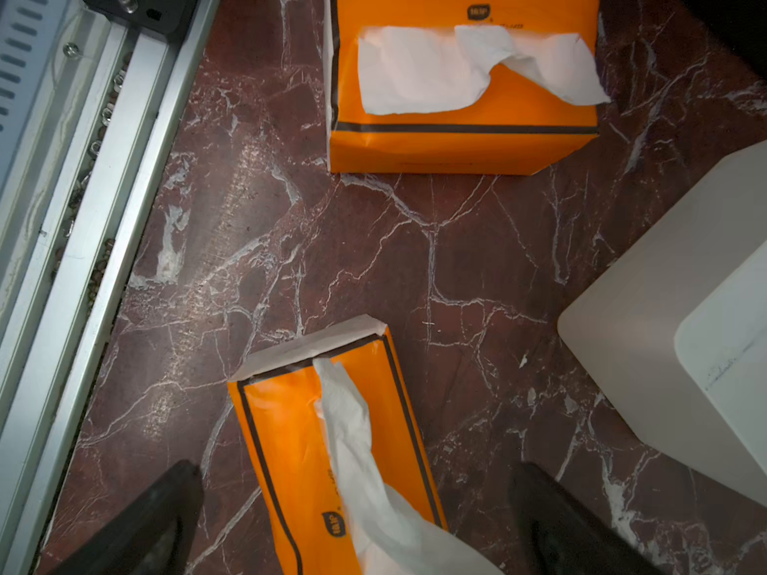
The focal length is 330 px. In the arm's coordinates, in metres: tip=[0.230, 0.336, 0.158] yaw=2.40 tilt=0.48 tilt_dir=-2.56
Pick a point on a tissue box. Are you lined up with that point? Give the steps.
Tissue box: pixel (519, 130)
Going straight down, the gripper lands at: (343, 429)
Error right in the image ≈ 0.101 m
Error up in the image ≈ 0.134 m
Image right, in the arm's axes = (cos(yaw), sin(yaw)) = (cos(2.40), sin(2.40)) = (-0.737, 0.675)
Image up, in the arm's axes = (-sin(yaw), cos(yaw)) = (-0.675, -0.737)
Move = error right · image right + error up · image up = 0.101 · (-0.737, 0.675) + 0.134 · (-0.675, -0.737) = (-0.165, -0.031) m
New position = tip + move = (0.230, 0.336) + (-0.165, -0.031) = (0.065, 0.305) m
Distance to move = √((-0.165)² + (-0.031)²) = 0.168 m
Lined up (within 0.02 m)? 0.168 ≥ 0.02, so no
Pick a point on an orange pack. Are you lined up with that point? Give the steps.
Orange pack: pixel (276, 384)
Going straight down, the gripper lands at: (343, 429)
Error right in the image ≈ -0.029 m
Error up in the image ≈ 0.006 m
Image right, in the arm's axes = (cos(yaw), sin(yaw)) = (cos(2.40), sin(2.40)) = (-0.737, 0.675)
Image up, in the arm's axes = (-sin(yaw), cos(yaw)) = (-0.675, -0.737)
Move = error right · image right + error up · image up = -0.029 · (-0.737, 0.675) + 0.006 · (-0.675, -0.737) = (0.017, -0.024) m
New position = tip + move = (0.230, 0.336) + (0.017, -0.024) = (0.247, 0.312) m
Distance to move = √(0.017² + (-0.024)²) = 0.029 m
Lined up (within 0.02 m)? 0.029 ≥ 0.02, so no
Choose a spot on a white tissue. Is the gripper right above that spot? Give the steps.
White tissue: pixel (424, 70)
Going straight down, the gripper lands at: (343, 429)
Error right in the image ≈ 0.046 m
Error up in the image ≈ 0.157 m
Image right, in the arm's axes = (cos(yaw), sin(yaw)) = (cos(2.40), sin(2.40)) = (-0.737, 0.675)
Image up, in the arm's axes = (-sin(yaw), cos(yaw)) = (-0.675, -0.737)
Move = error right · image right + error up · image up = 0.046 · (-0.737, 0.675) + 0.157 · (-0.675, -0.737) = (-0.140, -0.085) m
New position = tip + move = (0.230, 0.336) + (-0.140, -0.085) = (0.090, 0.251) m
Distance to move = √((-0.140)² + (-0.085)²) = 0.164 m
Lined up (within 0.02 m)? 0.164 ≥ 0.02, so no
